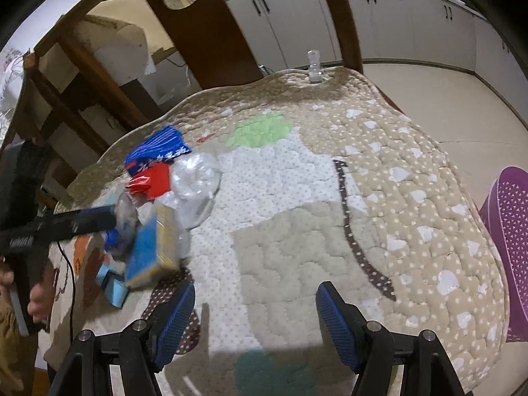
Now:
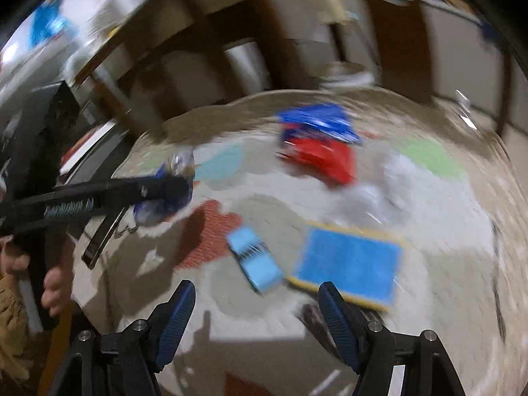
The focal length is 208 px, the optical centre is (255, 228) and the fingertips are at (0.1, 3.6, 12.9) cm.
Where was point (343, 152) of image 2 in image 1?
[165, 170]
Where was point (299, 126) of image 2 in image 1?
[136, 162]
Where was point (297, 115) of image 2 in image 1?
[137, 152]
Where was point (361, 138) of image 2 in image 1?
[192, 146]
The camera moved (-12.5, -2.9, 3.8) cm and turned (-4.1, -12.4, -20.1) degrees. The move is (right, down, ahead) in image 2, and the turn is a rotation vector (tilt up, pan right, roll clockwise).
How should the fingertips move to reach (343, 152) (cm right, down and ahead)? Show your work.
Match in image 1: (165, 170)
Lens distortion: too large to triangulate
Depth by eye: about 19.8 cm
Right of the camera: about 9.4 cm
Down from the camera: about -8.2 cm
From the fingertips = (right, down, depth) - fingertips = (9.4, -8.2, 19.8) - (0.1, 3.6, 12.9) = (9.3, -11.8, 6.9) cm
If I closed now, would that point be between the fingertips? no
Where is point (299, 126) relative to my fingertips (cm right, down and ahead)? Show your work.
Match in image 1: (136, 162)
Lens distortion: too large to triangulate
Depth by eye: about 24.5 cm
Right of the camera: about 5.7 cm
Down from the camera: about -13.3 cm
From the fingertips = (right, down, depth) - fingertips = (5.7, -13.3, 24.5) - (0.1, 3.6, 12.9) = (5.6, -16.9, 11.6) cm
If I closed now, would that point be between the fingertips? no
